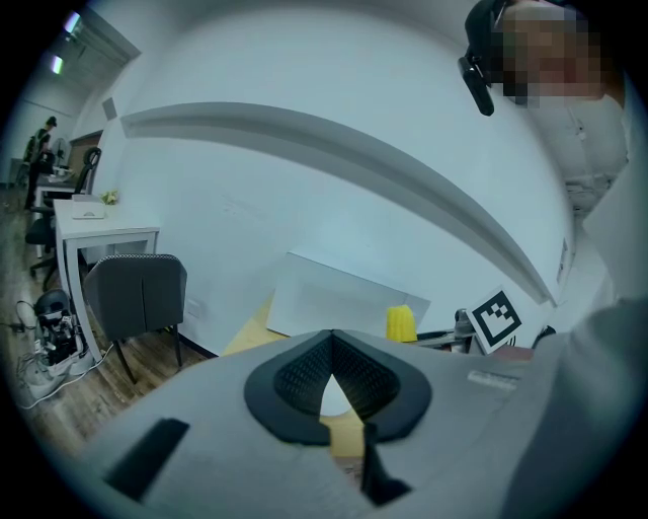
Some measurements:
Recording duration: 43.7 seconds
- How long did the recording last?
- The recording lasted 43.7 seconds.
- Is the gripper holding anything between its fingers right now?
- No, the gripper doesn't appear to be holding anything between its fingers.
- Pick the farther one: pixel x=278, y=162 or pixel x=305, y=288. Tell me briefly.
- I think pixel x=278, y=162.
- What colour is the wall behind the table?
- The wall is white.
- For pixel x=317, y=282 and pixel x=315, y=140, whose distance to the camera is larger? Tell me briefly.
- Pixel x=315, y=140 is further.
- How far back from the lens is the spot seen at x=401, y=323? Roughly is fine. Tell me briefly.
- Somewhere near 21 cm.
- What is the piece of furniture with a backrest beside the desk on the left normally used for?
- It is a chair, which is normally used for sitting on.
